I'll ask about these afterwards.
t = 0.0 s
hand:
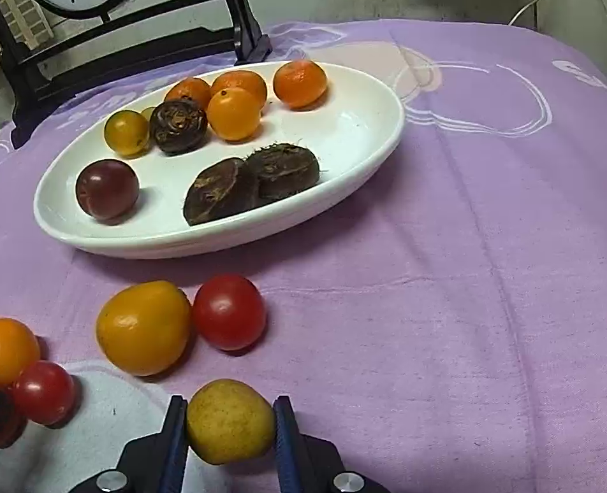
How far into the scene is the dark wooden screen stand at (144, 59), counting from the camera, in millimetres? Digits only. 440
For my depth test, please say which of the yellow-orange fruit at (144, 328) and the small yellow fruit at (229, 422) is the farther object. yellow-orange fruit
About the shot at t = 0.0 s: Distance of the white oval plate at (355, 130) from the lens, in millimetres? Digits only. 266
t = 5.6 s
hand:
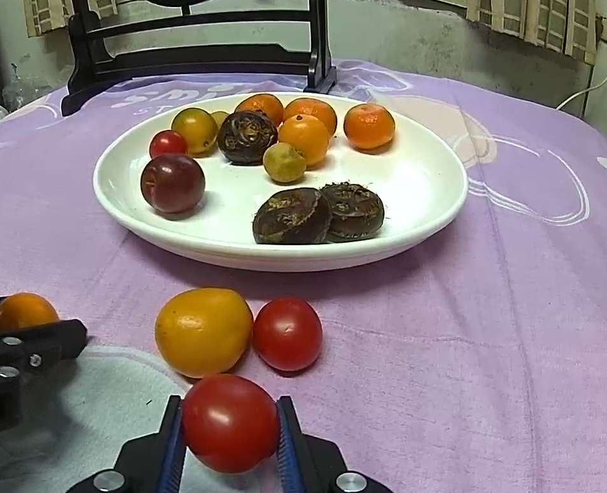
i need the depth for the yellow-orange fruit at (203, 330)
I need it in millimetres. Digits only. 145
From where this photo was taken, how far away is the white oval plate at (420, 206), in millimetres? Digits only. 256
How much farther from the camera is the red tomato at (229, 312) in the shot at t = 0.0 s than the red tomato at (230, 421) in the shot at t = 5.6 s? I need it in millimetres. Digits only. 51
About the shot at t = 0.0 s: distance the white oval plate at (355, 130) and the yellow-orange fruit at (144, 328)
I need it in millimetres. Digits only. 196
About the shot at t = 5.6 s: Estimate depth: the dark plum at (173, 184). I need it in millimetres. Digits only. 220
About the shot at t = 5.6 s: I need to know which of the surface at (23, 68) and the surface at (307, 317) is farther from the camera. surface at (23, 68)
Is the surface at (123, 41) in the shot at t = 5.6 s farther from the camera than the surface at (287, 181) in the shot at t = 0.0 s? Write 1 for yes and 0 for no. 1
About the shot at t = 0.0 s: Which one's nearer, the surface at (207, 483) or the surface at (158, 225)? surface at (207, 483)
